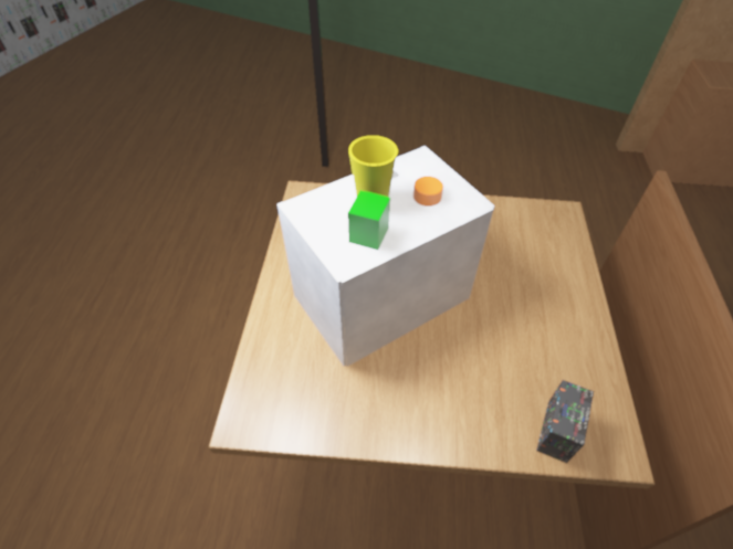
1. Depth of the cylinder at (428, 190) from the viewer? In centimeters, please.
approximately 84.0 cm
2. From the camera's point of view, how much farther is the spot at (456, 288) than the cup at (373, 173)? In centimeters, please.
approximately 21.7 cm
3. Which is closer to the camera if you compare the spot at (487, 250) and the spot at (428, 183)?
the spot at (428, 183)
